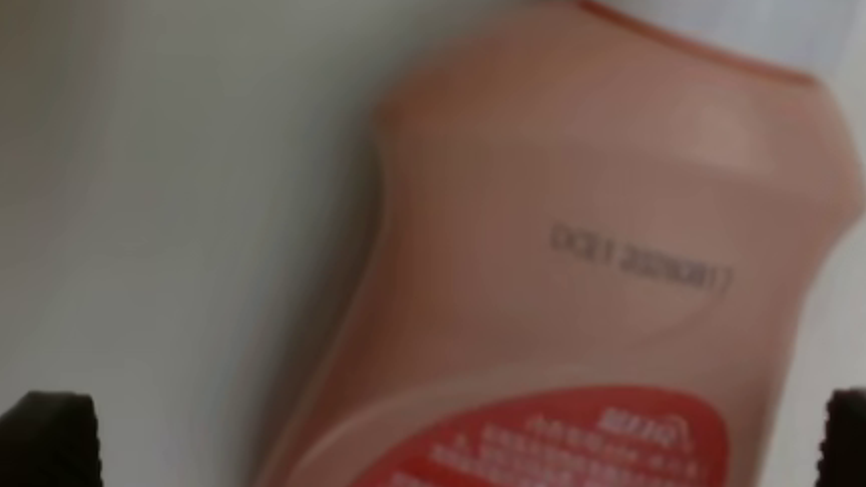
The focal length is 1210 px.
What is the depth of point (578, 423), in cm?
11.4
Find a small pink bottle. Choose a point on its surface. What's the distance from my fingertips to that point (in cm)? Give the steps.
Where the fingertips would meet: pixel (458, 434), depth: about 12.4 cm
Small pink bottle: pixel (530, 429), depth: about 11.5 cm
Forward = object depth - fingertip depth = 11.5 - 12.4 = -0.9 cm
Right of the fingertips: about 0.6 cm
Down from the fingertips: about -0.3 cm
Total distance = sqrt(forward^2 + right^2 + down^2) = sqrt((-0.9)^2 + 0.6^2 + (-0.3)^2) = 1.1 cm
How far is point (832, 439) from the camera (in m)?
0.118
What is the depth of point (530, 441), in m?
0.115
